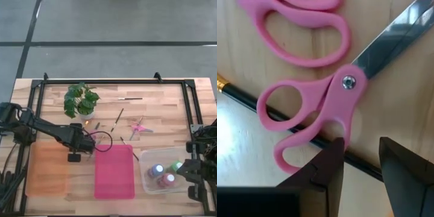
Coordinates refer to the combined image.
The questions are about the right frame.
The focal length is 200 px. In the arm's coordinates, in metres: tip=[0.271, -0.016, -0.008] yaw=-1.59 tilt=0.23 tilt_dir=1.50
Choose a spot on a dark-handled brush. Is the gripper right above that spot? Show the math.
Dark-handled brush: pixel (240, 93)
Going straight down, the gripper lands at: (365, 136)
Error right in the image: about -0.080 m
Error up in the image: about 0.023 m
Image right, in the arm's axes = (cos(yaw), sin(yaw)) = (cos(-1.59), sin(-1.59)) = (-0.019, -1.000)
Image up, in the arm's axes = (-sin(yaw), cos(yaw)) = (1.000, -0.019)
Move = error right * image right + error up * image up = -0.080 * (-0.019, -1.000) + 0.023 * (1.000, -0.019) = (0.025, 0.080) m
Goal = tip + move = (0.271, -0.016) + (0.025, 0.080) = (0.296, 0.064) m
Length of the move = sqrt(0.025^2 + 0.080^2) = 0.084 m
Lined up (within 0.02 m)? 0.084 >= 0.02, so no
